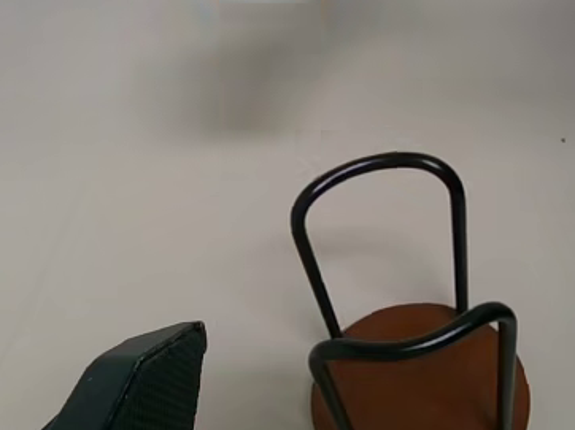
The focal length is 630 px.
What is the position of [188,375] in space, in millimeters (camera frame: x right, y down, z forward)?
(-15, 25, 97)

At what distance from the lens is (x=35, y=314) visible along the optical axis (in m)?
0.353

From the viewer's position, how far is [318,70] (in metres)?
0.429

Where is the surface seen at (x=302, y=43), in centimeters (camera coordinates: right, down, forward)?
(1.1, -12.1, 45.1)

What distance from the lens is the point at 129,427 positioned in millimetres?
72

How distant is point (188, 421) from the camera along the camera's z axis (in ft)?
0.310

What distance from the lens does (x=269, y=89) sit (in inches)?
16.77

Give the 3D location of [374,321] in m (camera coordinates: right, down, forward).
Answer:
(0.038, 0.047, 0.269)

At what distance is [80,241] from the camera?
1.247 ft

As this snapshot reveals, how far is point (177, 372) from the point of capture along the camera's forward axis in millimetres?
90

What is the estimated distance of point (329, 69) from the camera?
1.403ft

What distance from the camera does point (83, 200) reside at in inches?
15.84
